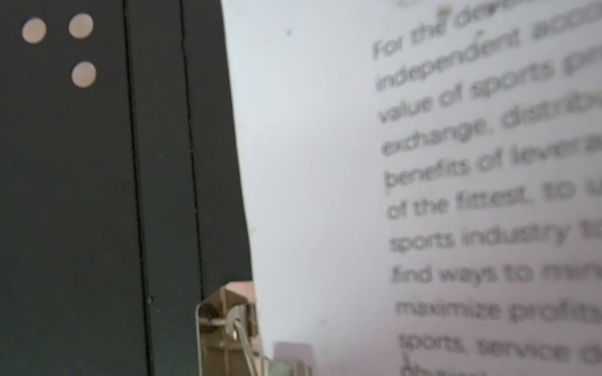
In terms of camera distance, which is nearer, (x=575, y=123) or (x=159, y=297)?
(x=575, y=123)

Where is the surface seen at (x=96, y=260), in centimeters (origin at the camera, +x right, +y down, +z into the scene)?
(-5.4, 1.8, 9.2)

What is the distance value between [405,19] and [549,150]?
3.3 centimetres

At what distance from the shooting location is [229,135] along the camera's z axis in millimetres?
101

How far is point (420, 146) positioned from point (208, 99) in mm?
52

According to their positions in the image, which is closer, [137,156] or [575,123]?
[575,123]

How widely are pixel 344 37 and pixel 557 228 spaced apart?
52 mm

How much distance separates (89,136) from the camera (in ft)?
0.326

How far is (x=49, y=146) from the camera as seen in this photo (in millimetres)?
97

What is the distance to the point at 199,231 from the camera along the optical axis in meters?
0.098

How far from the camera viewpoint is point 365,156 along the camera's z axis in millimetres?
89

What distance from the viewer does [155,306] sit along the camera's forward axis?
9.1cm

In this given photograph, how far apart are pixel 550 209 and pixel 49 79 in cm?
11.7

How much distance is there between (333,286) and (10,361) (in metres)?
0.085

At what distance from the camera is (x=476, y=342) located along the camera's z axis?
0.077m

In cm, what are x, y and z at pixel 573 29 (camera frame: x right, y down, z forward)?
(3.8, -2.1, 7.2)

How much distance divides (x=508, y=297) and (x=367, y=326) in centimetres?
2.6

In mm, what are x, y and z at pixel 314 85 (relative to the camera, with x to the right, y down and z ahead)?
(2, -21, 96)

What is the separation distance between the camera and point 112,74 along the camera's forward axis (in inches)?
4.07

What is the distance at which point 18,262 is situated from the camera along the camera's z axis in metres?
0.089
